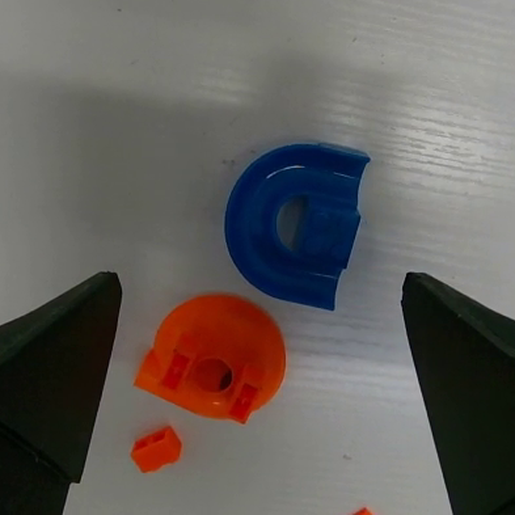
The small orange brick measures 0.013 m across.
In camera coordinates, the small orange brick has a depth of 0.190 m.
